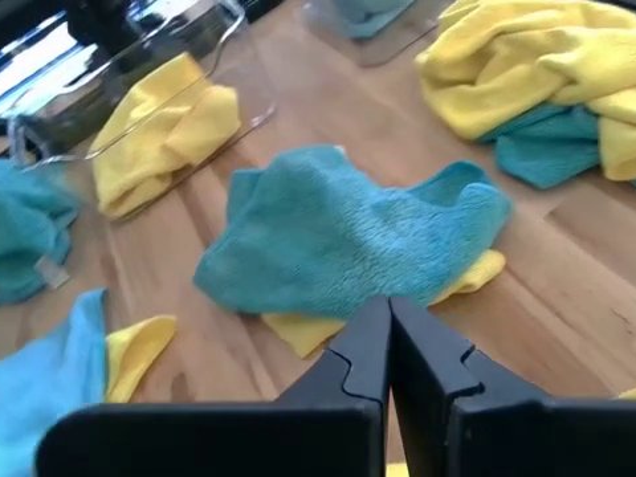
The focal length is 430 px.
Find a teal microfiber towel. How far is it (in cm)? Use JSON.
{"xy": [333, 240], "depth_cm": 29.4}
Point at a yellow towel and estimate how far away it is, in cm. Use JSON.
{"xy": [521, 53], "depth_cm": 34.3}
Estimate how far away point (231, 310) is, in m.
0.353
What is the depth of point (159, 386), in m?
0.335
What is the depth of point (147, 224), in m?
0.448
